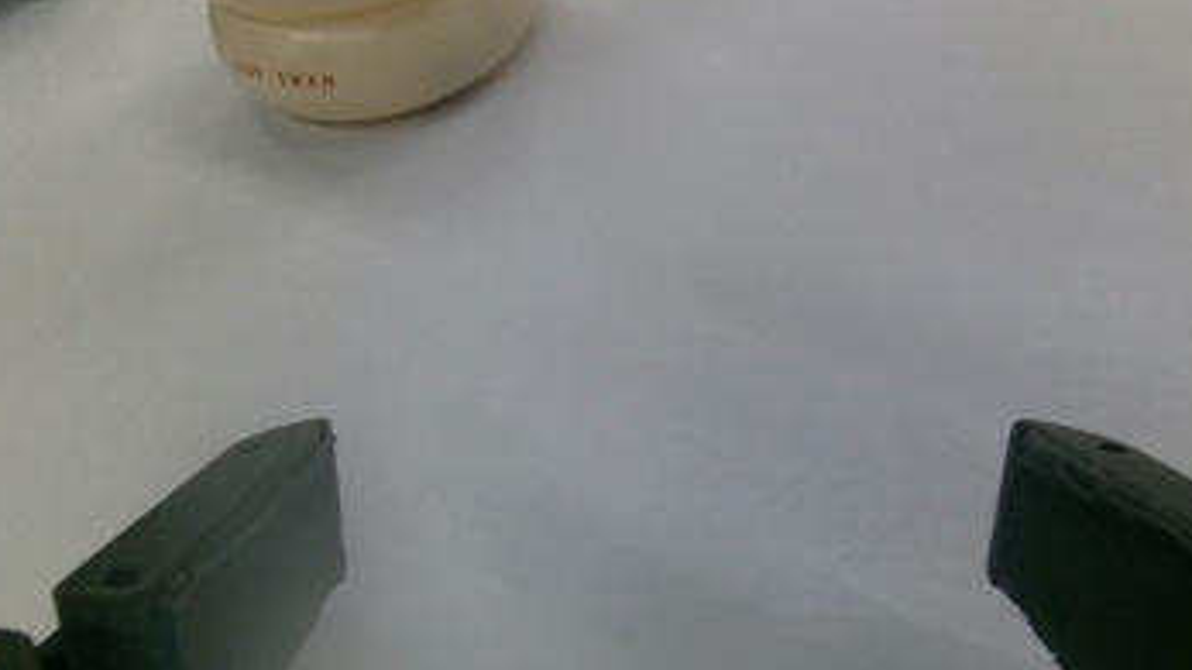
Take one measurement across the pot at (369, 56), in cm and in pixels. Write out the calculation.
Physical size: about 8.1 cm
Edges: (221, 56), (506, 56)
Apparent size = 506 - 221 = 285 px
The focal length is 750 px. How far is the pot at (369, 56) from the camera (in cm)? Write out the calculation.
Distance from the camera = focal length * physical size / apparent size = 750 * 8.1 / 285 = 21.3 cm
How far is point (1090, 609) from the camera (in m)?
0.08
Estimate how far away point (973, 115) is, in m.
0.19
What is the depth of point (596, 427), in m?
0.15
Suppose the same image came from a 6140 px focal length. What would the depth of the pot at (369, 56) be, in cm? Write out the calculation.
Distance from the camera = focal length * physical size / apparent size = 6140 * 8.1 / 285 = 174.5 cm
